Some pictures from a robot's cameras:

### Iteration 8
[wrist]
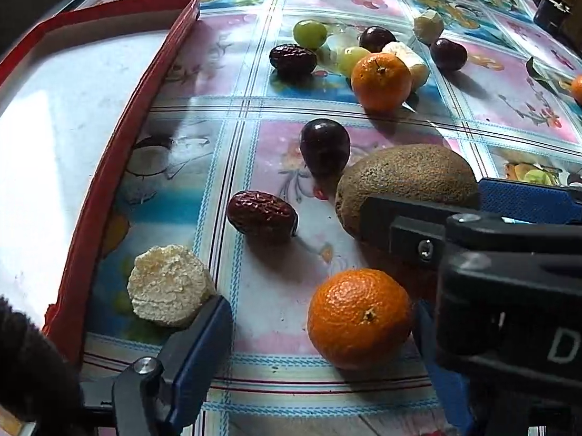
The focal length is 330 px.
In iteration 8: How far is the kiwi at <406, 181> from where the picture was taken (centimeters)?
11.9 centimetres

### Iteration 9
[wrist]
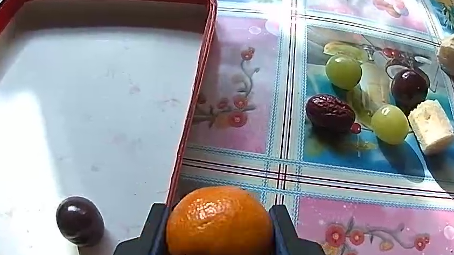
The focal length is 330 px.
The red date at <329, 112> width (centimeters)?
2.2 centimetres

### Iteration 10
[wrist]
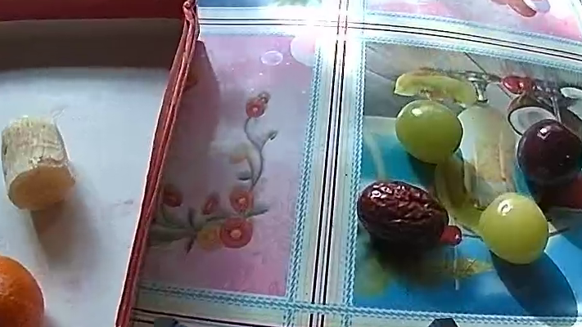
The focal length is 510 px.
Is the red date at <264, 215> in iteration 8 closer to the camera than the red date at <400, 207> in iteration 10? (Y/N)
Y
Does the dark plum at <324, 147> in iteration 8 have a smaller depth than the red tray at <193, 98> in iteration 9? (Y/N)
Y
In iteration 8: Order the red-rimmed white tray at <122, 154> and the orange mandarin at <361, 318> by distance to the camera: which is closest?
the orange mandarin
